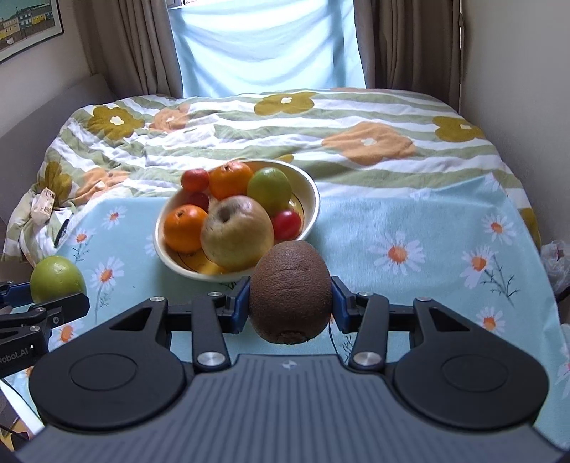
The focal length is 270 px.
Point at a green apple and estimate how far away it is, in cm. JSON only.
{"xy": [268, 187], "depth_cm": 29.8}
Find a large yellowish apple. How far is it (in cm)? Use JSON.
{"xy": [236, 237], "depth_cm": 23.0}
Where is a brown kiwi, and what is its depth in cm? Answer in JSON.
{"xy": [289, 290], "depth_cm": 11.5}
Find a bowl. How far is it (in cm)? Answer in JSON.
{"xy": [303, 183], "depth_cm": 32.3}
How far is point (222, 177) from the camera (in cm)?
32.0
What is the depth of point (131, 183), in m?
0.819
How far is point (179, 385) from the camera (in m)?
0.045
